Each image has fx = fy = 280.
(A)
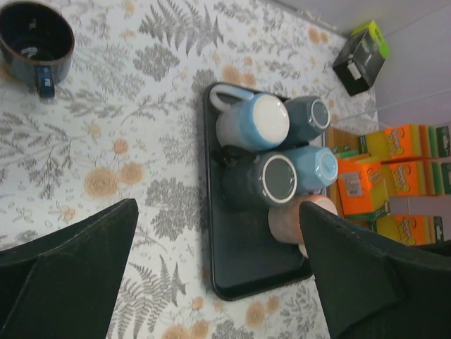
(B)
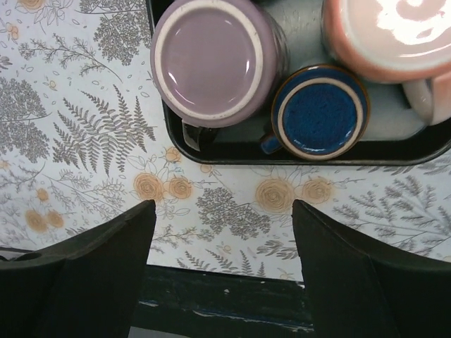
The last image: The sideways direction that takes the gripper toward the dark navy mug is right.
